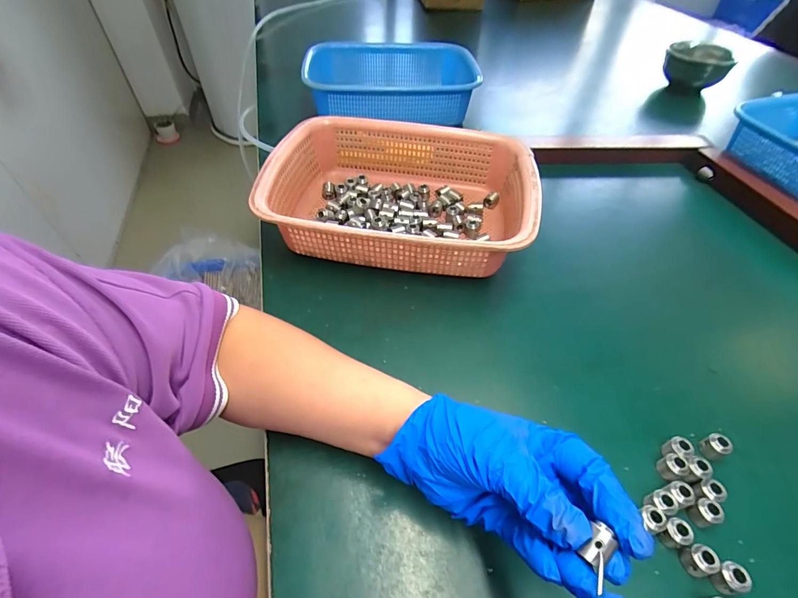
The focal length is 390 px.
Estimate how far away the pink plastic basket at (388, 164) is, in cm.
46.3
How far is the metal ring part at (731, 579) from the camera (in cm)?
25.2
